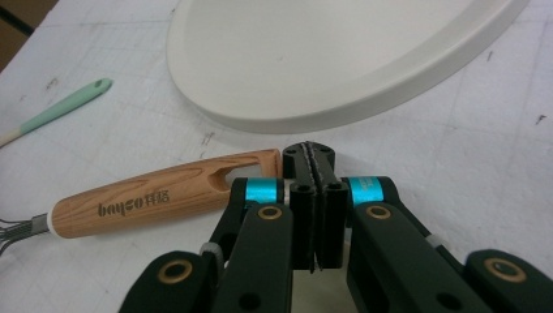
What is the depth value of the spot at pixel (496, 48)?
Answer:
Roughly 104 mm from the viewpoint.
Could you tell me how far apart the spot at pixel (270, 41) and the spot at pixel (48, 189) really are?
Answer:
About 187 mm.
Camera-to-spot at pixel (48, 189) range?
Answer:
About 199 mm from the camera.
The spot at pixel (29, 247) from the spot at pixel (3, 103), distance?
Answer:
~239 mm
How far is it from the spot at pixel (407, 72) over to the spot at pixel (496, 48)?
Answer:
Best guess: 35 mm.
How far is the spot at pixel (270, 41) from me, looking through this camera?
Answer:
The camera is 144 mm from the spot at pixel (270, 41).
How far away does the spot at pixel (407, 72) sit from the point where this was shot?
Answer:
That's 103 mm.
